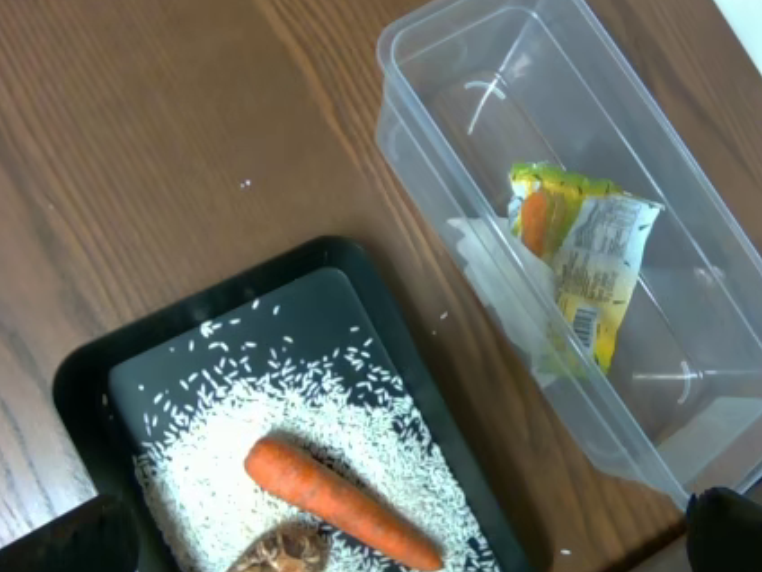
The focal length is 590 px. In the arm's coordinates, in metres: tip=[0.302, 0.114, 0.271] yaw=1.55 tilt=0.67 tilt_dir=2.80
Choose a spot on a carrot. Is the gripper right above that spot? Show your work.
Carrot: at (284, 468)
Where the gripper would land: (301, 443)
Gap right in the picture ~ -0.010 m
Gap up in the picture ~ -0.013 m
Picture right, in the arm's axes = (cos(yaw), sin(yaw)) = (cos(1.55), sin(1.55)) = (0.021, 1.000)
Picture up, in the arm's axes = (-sin(yaw), cos(yaw)) = (-1.000, 0.021)
Move = gap right * picture right + gap up * picture up = -0.010 * (0.021, 1.000) + (-0.013) * (-1.000, 0.021) = (0.013, -0.010) m
New position = tip + move = (0.302, 0.114) + (0.013, -0.010) = (0.315, 0.104) m
Length of the move = sqrt(0.013**2 + (-0.010)**2) = 0.016 m
Lined up (within 0.02 m)? 0.016 < 0.02, so yes
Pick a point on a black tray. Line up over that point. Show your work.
Black tray: at (105, 437)
Where the gripper would land: (301, 443)
Gap right in the picture ~ -0.112 m
Gap up in the picture ~ 0.003 m
Picture right, in the arm's axes = (cos(yaw), sin(yaw)) = (cos(1.55), sin(1.55)) = (0.021, 1.000)
Picture up, in the arm's axes = (-sin(yaw), cos(yaw)) = (-1.000, 0.021)
Move = gap right * picture right + gap up * picture up = -0.112 * (0.021, 1.000) + 0.003 * (-1.000, 0.021) = (-0.005, -0.112) m
New position = tip + move = (0.302, 0.114) + (-0.005, -0.112) = (0.297, 0.002) m
Length of the move = sqrt((-0.005)**2 + (-0.112)**2) = 0.112 m
Lined up before moving (within 0.02 m)? 0.112 >= 0.02, so no
